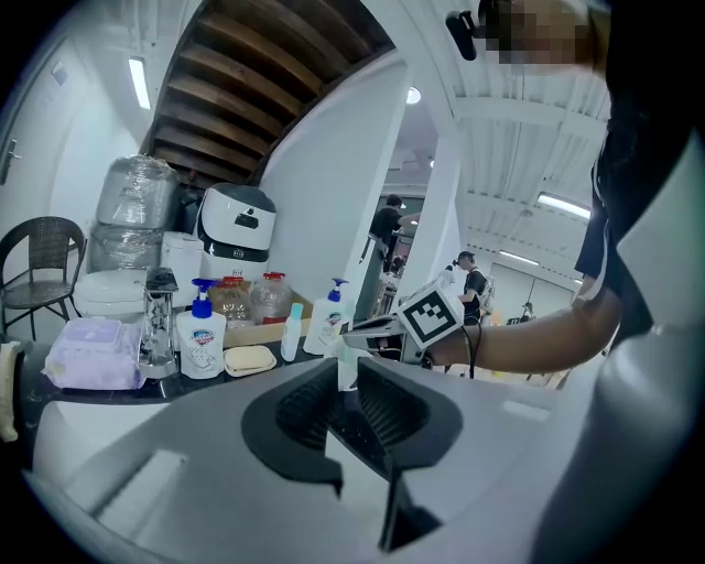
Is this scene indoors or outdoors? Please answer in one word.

Indoors.

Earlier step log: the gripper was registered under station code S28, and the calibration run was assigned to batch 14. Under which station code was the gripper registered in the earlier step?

The gripper was registered under station code S28.

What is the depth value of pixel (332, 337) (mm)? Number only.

410

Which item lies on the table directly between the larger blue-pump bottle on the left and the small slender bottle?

A cream-coloured, soap-like block lies between them.

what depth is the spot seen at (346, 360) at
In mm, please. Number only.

296

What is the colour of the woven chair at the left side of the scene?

The woven chair is dark brown.

